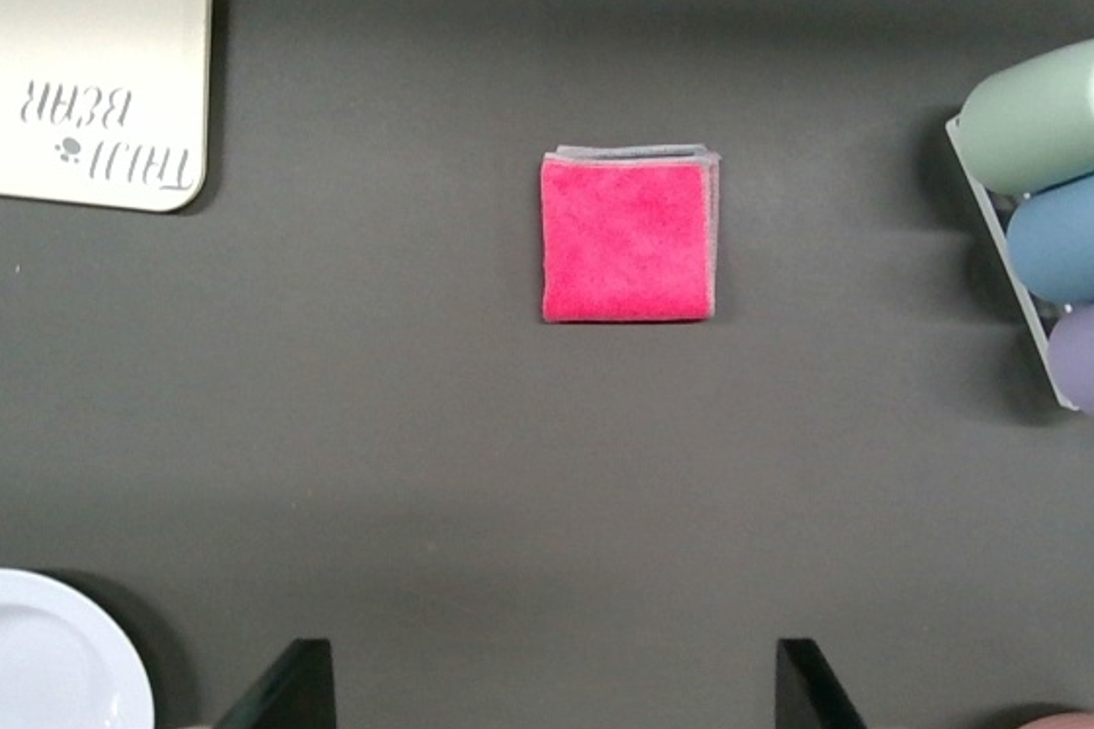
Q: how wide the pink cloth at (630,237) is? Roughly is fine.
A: 121mm, roughly.
